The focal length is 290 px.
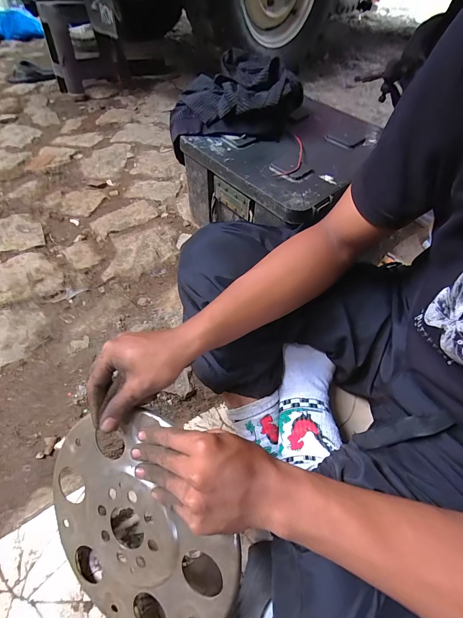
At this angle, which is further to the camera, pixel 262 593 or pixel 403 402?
pixel 403 402

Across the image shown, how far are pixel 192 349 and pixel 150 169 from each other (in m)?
0.90

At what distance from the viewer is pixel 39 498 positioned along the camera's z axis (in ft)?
1.39

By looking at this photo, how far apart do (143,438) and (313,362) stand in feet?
0.91

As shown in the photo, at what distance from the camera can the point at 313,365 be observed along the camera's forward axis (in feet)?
1.51

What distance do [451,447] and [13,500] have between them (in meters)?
0.60

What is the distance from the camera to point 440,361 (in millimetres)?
323

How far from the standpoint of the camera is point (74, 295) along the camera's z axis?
0.65 m

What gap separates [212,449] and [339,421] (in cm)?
33.2

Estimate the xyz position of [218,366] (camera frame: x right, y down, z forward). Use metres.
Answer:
(-0.019, 0.086, 0.426)

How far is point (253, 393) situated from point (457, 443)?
25.1cm

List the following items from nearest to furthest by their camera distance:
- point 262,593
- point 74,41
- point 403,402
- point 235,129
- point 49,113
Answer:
point 262,593, point 403,402, point 235,129, point 49,113, point 74,41

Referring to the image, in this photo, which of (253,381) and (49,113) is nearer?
(253,381)

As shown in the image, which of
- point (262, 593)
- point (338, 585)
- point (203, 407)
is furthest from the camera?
point (203, 407)

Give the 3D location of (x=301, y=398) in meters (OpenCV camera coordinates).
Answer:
(0.102, 0.131, 0.421)

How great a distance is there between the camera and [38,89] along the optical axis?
1361 millimetres

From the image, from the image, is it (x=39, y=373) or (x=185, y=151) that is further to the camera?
(x=185, y=151)

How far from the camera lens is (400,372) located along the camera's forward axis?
398 mm

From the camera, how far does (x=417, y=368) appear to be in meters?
0.35

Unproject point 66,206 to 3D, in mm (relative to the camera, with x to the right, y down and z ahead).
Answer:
(-483, -298, 839)

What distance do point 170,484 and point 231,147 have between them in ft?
2.00

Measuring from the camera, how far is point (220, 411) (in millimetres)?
515

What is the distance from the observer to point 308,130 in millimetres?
671
